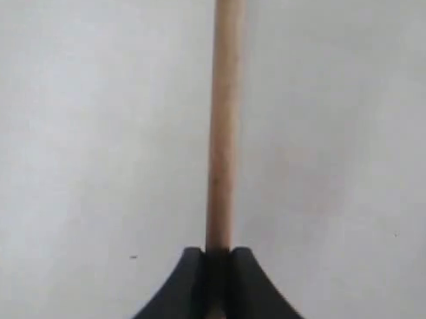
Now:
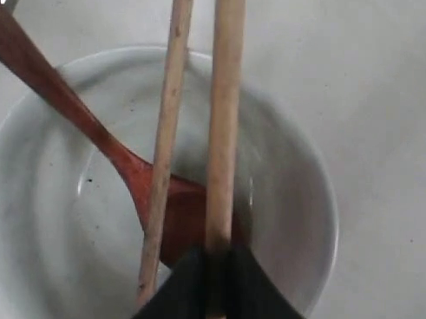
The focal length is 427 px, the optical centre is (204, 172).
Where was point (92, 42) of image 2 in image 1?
out of view
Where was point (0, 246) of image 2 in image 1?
out of view
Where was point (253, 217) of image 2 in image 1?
out of view
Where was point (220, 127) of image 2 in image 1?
moved
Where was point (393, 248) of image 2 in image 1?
[31, 273]
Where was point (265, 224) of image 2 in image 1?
out of view
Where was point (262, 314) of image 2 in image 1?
on the gripper
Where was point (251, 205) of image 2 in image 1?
out of view
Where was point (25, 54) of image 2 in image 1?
out of view
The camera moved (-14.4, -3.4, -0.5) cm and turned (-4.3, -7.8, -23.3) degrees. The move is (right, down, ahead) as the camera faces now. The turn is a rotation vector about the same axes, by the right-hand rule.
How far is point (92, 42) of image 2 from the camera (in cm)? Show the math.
Match in image 1: out of view, so can't triangulate
Depth by eye ≈ 19.2 cm
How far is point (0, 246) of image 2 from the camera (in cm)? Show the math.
Match in image 1: out of view, so can't triangulate
Depth by eye ≈ 16.4 cm
